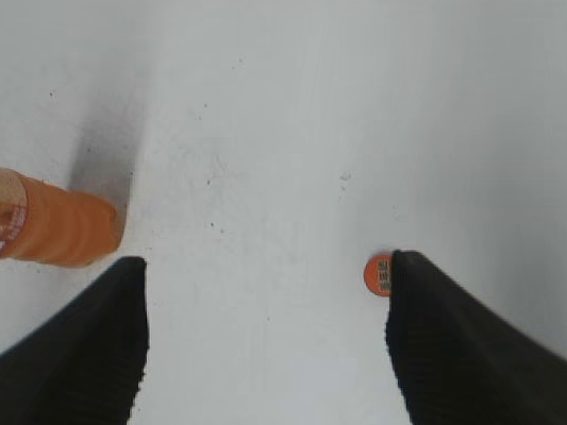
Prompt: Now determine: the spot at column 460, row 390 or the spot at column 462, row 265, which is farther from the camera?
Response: spot at column 462, row 265

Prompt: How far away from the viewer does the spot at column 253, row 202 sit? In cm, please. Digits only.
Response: 40.7

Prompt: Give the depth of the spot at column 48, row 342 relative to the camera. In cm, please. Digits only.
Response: 8.3

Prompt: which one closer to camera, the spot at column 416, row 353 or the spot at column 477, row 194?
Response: spot at column 416, row 353

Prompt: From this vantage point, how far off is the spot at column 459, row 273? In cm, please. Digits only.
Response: 36.7

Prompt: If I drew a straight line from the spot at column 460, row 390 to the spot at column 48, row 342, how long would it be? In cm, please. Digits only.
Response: 6.5

